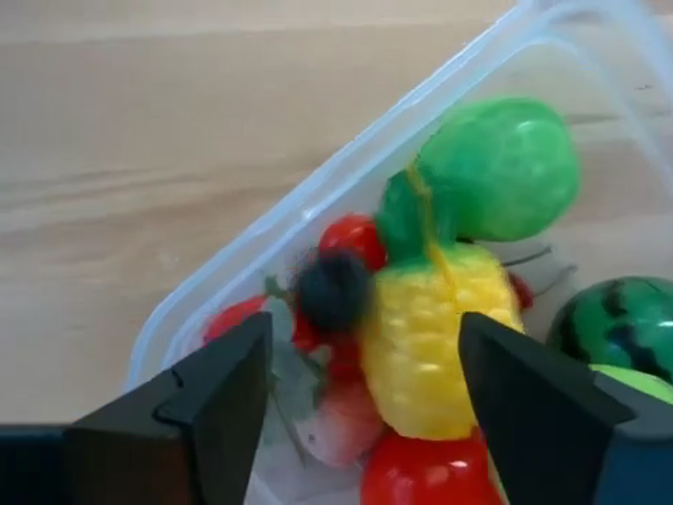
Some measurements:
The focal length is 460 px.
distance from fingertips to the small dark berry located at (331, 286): 2.1 cm
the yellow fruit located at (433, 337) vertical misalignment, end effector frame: Down: 0.5 cm
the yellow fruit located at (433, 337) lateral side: Right
